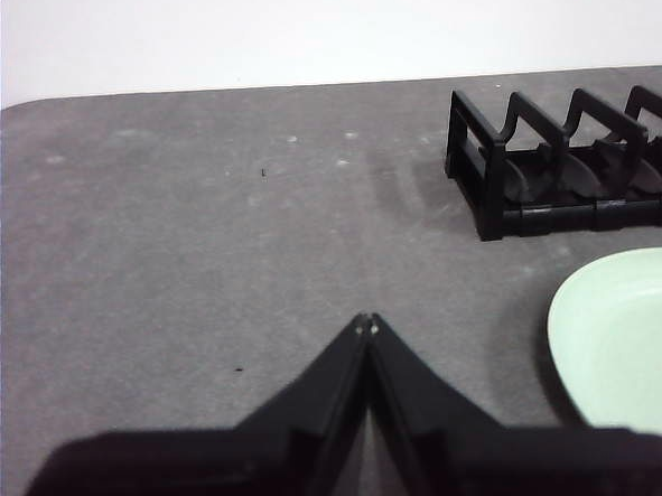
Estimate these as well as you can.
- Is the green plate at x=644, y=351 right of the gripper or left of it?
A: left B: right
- B
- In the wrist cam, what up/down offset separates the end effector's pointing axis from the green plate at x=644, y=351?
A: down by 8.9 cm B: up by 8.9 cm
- A
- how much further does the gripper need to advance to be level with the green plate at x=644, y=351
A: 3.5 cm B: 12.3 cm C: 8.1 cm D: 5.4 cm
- B
